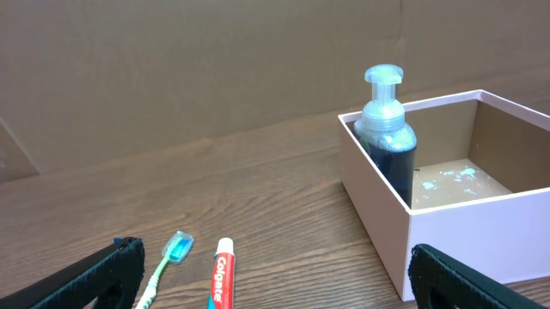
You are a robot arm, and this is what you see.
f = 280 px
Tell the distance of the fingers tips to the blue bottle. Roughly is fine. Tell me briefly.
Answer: The distance separating the blue bottle from the fingertips is 22 centimeters.
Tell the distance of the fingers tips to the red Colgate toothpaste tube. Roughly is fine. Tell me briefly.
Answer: The distance separating the red Colgate toothpaste tube from the fingertips is 20 centimeters.
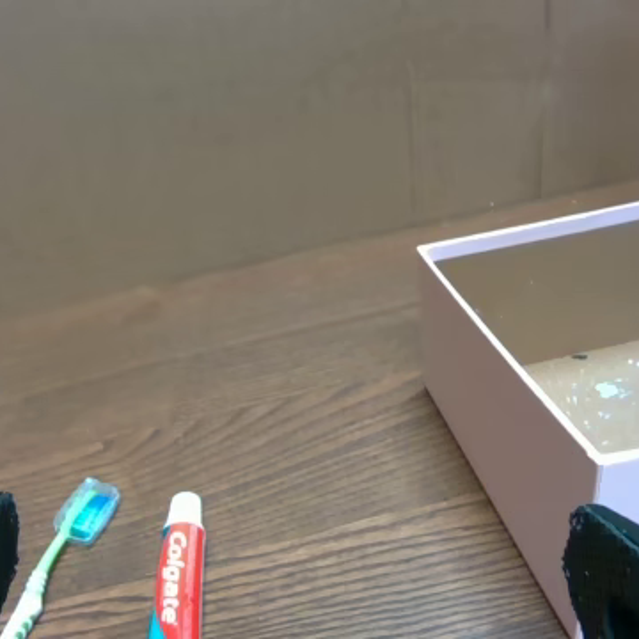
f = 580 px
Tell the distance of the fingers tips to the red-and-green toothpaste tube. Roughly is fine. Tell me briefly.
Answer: The distance separating the red-and-green toothpaste tube from the fingertips is 20 centimeters.
